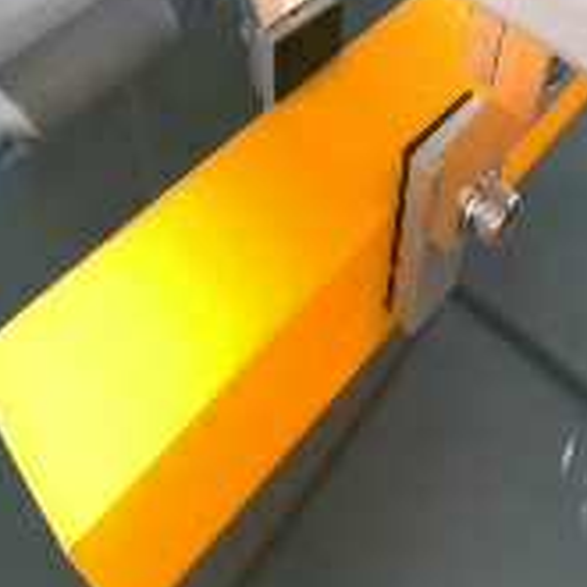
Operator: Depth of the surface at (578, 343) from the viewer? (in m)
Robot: 0.373 m.
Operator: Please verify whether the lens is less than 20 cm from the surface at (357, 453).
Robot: No.
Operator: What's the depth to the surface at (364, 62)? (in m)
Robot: 0.159 m.
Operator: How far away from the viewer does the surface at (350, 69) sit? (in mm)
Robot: 158 mm.
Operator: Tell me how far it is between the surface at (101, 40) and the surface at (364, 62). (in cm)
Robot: 57.4 cm.
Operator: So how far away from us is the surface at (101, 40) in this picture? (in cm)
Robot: 65.5 cm.
